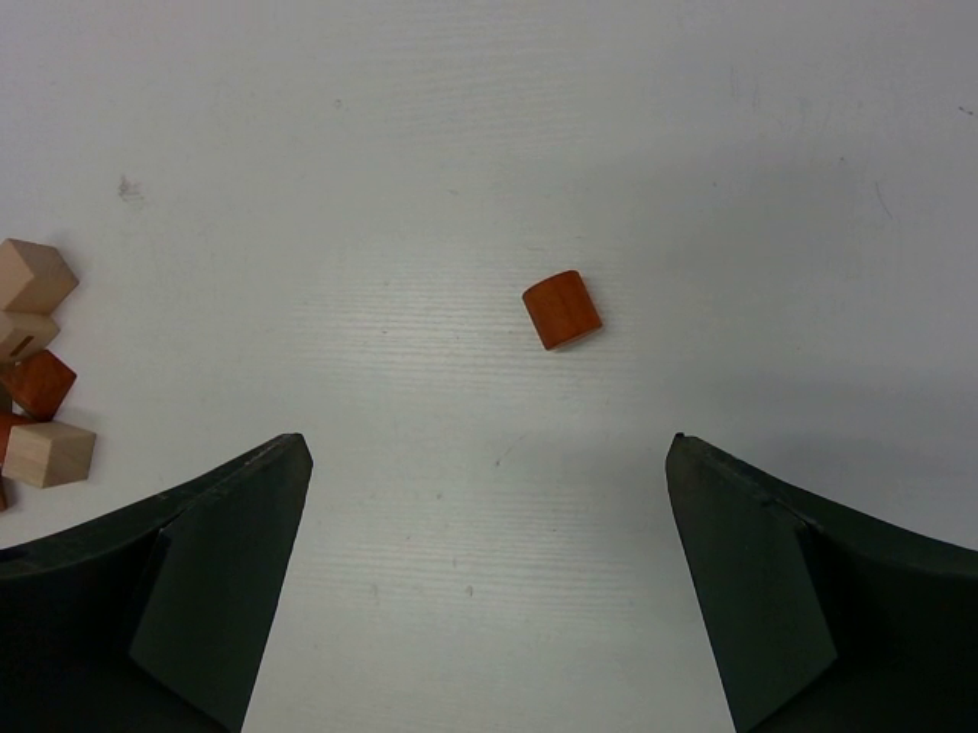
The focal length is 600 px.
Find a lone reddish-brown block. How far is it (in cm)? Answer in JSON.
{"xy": [561, 309], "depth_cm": 27.3}
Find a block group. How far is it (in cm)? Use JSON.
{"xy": [38, 382], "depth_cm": 35.3}
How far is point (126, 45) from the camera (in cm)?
35.6
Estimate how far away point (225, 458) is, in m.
0.339
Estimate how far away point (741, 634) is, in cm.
10.4
